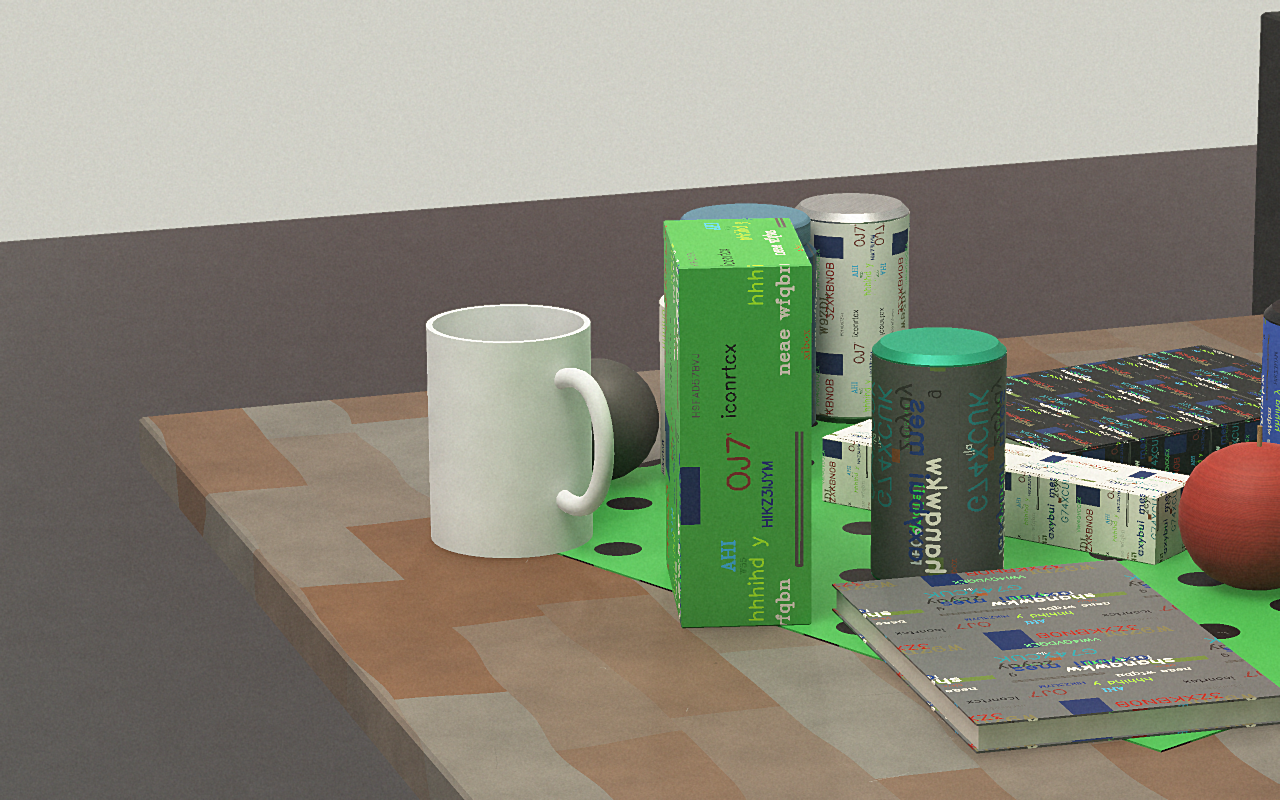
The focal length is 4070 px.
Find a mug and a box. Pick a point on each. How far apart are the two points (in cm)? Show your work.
Mug: pixel (514, 431), depth: about 205.2 cm
Box: pixel (738, 422), depth: about 192.8 cm
Gap across the image: about 11.0 cm
Depth gap = 205.2 - 192.8 = 12.4 cm
Straight-line distance = sqrt(gap across the image^2 + depth gap^2) = sqrt(11.0^2 + 12.4^2) = 16.6 cm
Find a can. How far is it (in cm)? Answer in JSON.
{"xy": [855, 294], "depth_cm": 229.5}
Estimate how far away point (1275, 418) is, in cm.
210.5
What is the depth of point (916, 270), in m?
6.248
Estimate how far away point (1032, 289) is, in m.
6.117
